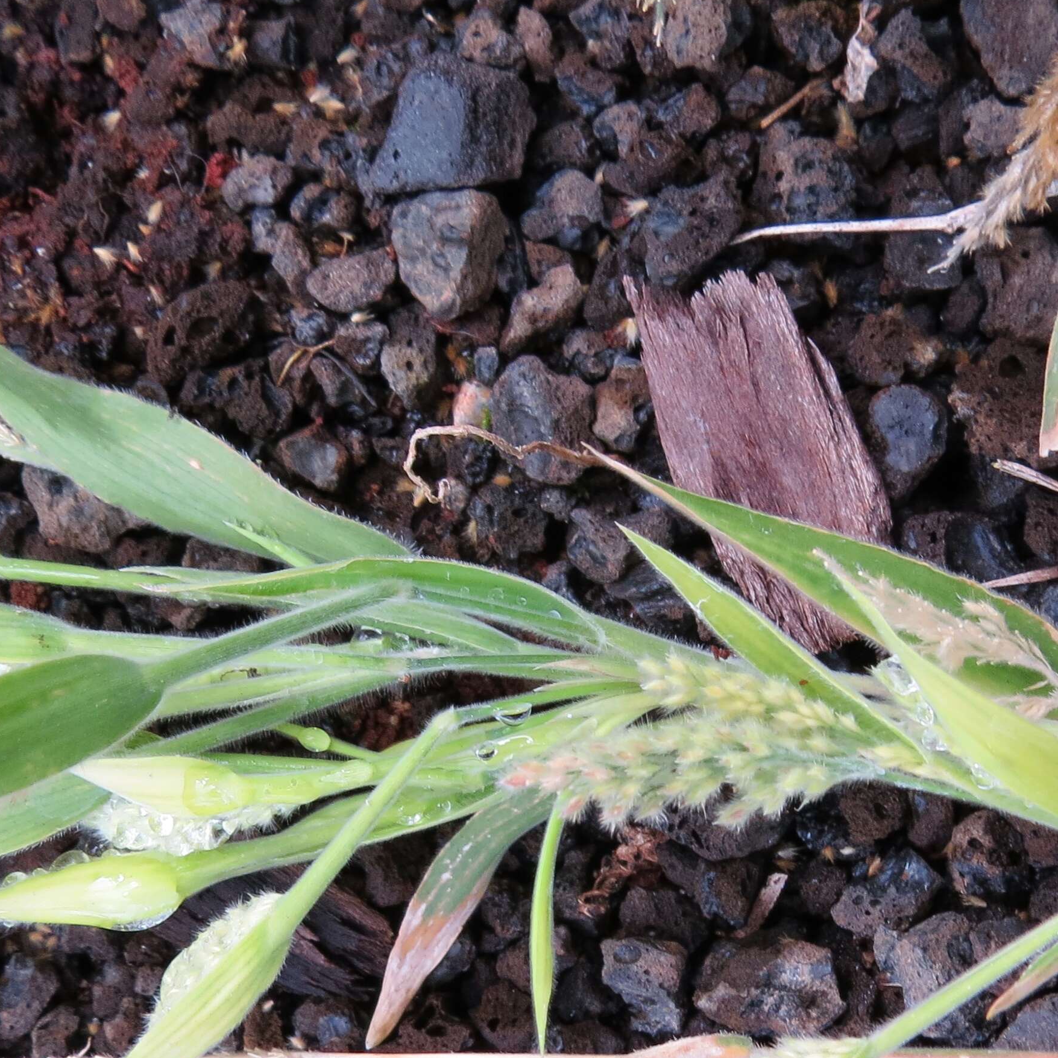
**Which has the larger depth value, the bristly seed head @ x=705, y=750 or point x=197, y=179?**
point x=197, y=179

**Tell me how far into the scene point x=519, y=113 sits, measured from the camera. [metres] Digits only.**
0.21

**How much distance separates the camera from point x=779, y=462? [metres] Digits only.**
0.21

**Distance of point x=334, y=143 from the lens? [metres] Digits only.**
0.22

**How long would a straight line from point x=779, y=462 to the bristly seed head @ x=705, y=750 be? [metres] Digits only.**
0.08

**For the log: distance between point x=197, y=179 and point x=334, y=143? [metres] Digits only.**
0.02

